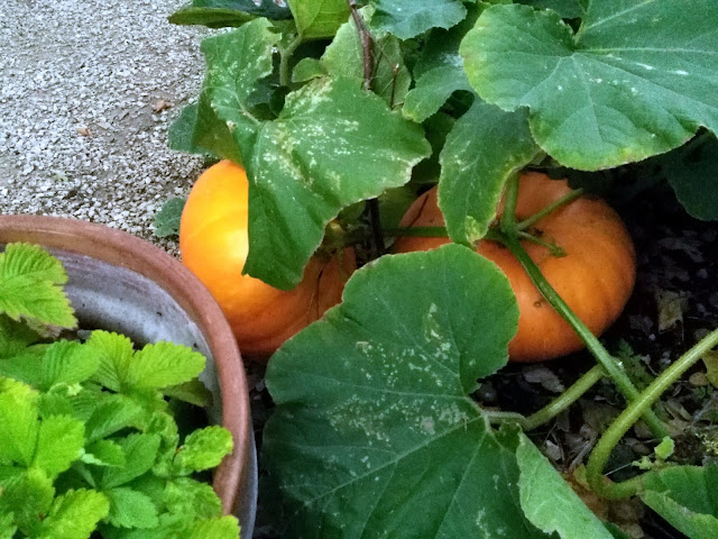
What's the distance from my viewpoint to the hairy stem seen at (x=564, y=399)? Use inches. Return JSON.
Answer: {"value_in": 41.9}
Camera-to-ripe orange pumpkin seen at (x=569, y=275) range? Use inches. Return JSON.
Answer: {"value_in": 46.6}
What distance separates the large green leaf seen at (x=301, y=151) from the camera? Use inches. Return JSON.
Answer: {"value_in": 39.8}
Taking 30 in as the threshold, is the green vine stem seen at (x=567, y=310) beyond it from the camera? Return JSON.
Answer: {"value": true}
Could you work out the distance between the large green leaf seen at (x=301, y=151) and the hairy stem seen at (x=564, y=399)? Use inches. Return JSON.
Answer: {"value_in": 14.1}
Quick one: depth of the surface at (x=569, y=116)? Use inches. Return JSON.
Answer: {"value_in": 35.9}
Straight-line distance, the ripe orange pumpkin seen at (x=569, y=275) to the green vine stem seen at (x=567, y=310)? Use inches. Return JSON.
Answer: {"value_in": 3.6}
